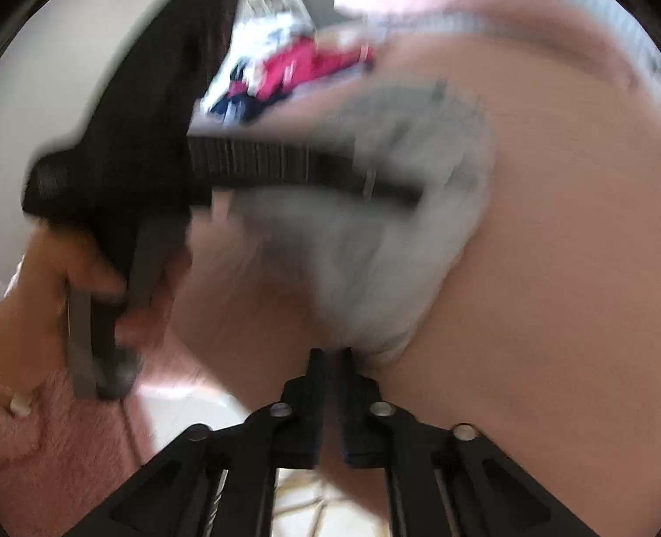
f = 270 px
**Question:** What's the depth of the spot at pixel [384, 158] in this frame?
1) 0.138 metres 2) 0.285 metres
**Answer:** 1)

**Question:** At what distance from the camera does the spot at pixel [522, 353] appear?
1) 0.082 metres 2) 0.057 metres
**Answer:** 1)

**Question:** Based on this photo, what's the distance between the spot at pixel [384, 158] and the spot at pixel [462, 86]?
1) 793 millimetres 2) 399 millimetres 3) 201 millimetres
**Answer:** 3)

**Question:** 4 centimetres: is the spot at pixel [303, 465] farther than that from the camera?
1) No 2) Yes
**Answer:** 2)

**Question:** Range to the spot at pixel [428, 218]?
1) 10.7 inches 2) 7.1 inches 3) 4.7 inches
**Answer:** 3)

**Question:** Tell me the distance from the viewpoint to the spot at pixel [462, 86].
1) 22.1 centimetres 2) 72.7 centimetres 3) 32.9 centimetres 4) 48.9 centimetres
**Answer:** 1)

